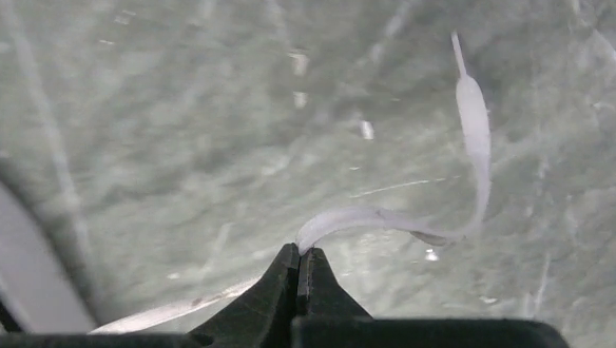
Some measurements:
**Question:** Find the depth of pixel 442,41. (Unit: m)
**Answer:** 0.184

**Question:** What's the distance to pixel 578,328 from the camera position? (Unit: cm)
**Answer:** 20.9

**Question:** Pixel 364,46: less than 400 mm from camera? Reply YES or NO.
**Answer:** YES

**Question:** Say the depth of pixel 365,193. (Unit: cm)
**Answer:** 20.9

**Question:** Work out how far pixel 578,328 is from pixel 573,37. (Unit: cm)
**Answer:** 13.3

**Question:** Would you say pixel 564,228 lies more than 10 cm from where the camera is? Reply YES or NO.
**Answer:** YES

